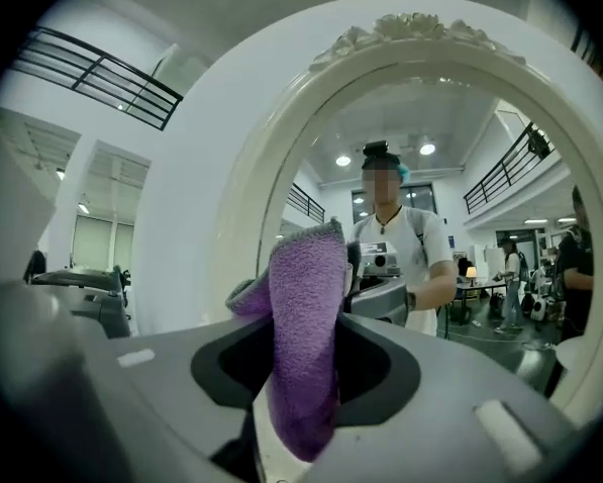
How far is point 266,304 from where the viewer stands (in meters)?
0.101

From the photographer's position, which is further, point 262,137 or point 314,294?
point 262,137

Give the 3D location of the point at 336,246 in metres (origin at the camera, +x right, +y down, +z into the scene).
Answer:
(0.023, 0.003, 0.100)

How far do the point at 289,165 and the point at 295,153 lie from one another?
0.056 ft

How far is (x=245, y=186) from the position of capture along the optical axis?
0.150 m

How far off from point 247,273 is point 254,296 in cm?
6.0

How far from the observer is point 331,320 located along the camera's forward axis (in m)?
0.088

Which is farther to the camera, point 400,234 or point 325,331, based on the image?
point 400,234

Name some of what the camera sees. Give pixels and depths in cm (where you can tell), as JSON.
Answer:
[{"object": "cloth", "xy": [302, 340], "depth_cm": 8.2}, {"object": "mirror", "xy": [460, 198]}]

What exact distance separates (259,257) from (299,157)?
13.3 centimetres

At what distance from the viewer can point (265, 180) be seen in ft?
0.526

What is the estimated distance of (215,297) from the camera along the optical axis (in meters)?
0.151

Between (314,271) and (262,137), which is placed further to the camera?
(262,137)

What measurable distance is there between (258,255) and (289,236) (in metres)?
0.078

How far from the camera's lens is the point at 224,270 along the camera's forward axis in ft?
0.509

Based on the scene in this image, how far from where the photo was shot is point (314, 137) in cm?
17.9

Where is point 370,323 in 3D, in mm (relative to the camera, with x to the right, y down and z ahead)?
(39, 48, 78)

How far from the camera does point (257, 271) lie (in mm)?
165
